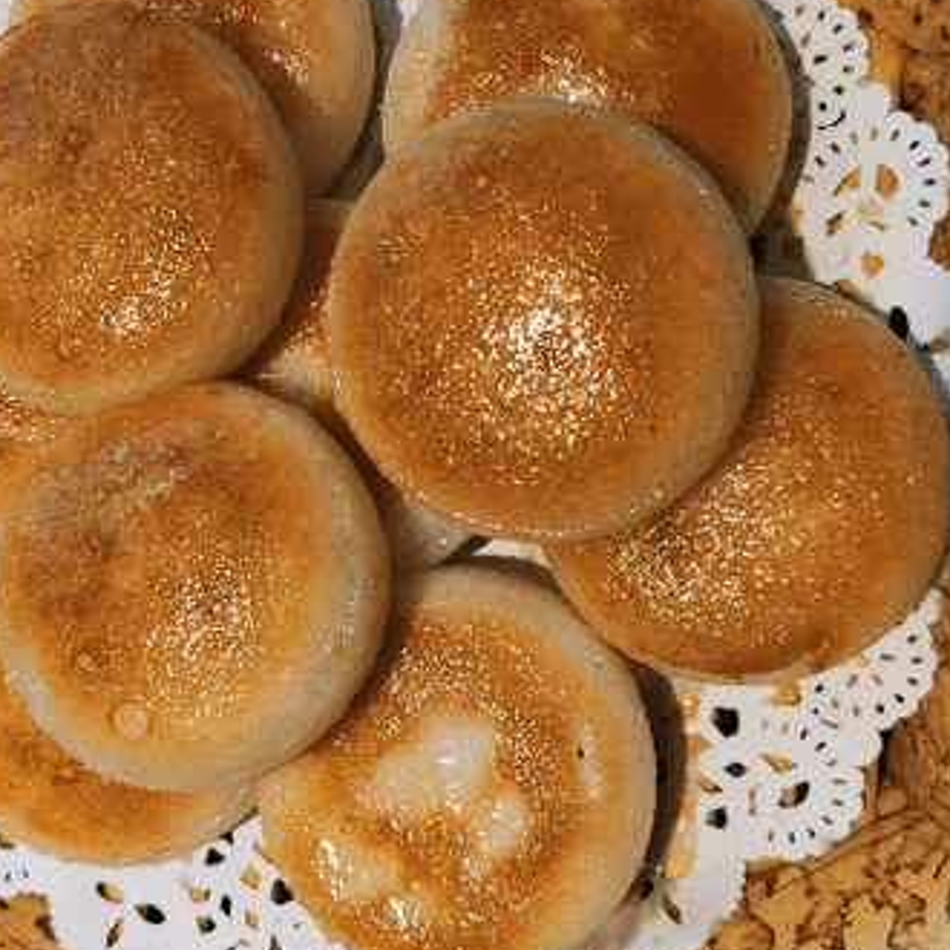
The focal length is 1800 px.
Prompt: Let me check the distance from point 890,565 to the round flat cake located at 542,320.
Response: 5.9 centimetres or so.

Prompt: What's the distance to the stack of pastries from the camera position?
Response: Around 23.4 centimetres.

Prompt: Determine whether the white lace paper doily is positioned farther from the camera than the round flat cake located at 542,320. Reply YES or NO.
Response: YES

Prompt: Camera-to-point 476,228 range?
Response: Estimated at 22.7 centimetres.

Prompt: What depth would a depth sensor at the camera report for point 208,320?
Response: Estimated at 23.6 centimetres.

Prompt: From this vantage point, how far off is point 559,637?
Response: Estimated at 25.2 centimetres.

